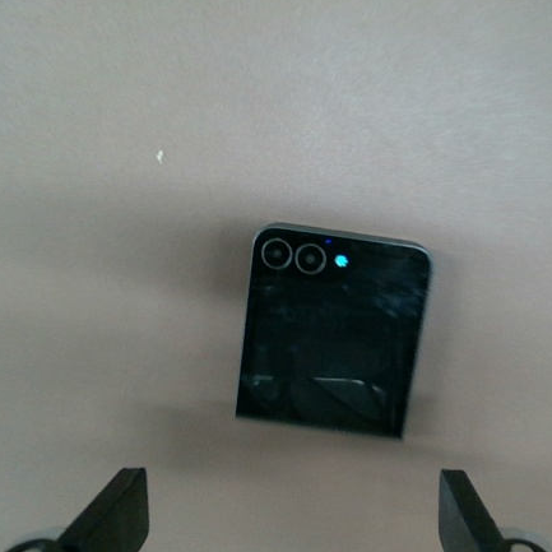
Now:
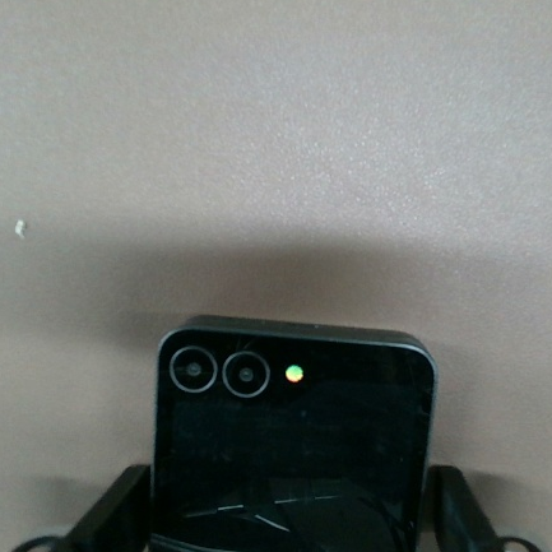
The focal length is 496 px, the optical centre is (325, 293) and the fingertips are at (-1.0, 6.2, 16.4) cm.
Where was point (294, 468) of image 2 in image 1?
[337, 324]
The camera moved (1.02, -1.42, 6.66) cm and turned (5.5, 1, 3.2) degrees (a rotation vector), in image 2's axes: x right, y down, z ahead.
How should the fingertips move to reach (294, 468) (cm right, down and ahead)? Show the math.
In image 1: (337, 324)
Lens distortion: small
Corrected for the turn = (337, 324) rotated by (-5.5, -1, -3.2) degrees = (331, 372)
Disparity in y = 372 - 468 = -96 px
Pixels from centre = 372 - 293 = 79 px
Depth = (focal length × move down - pixels from centre × move ahead) / disparity = (496 × (-1.42) - 79 × 6.66) / (-96) = (-704.32 - 526.14) / (-96) = -1230.46 / (-96) = 12.8 cm
Right of the camera = (x - centre x) × depth / focal length = (294 - 325) × 12.8 / 496 = -0.8 cm
Down from the camera = (y - centre y) × depth / focal length = (468 - 293) × 12.8 / 496 = 4.5 cm
From the fingertips = (right, down, depth) - fingertips = (-0.8, 4.5, 12.8) - (-1.0, 6.2, 16.4) = (0.2, -1.7, -3.6) cm
Is that point where the fingertips would close? no
